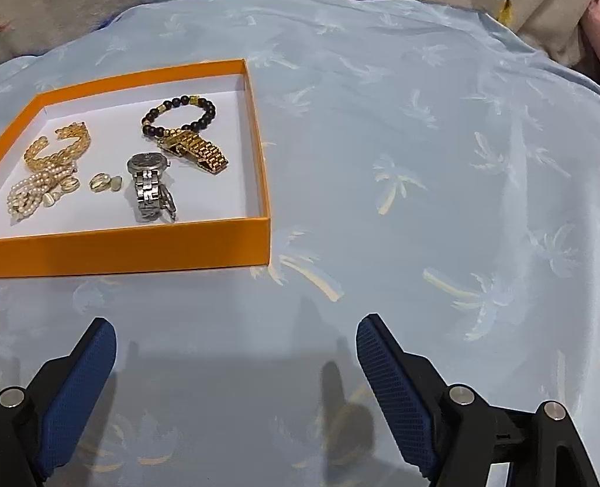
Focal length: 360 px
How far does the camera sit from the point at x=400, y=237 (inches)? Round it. 8 inches.
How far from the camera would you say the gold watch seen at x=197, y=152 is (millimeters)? 222 millimeters.
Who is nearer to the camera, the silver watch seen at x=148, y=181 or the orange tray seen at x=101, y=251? The orange tray.
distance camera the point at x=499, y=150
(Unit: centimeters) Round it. 25 centimeters.
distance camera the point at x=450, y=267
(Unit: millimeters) 179 millimeters.
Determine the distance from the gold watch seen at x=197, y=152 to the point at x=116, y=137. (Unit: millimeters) 91 millimeters.
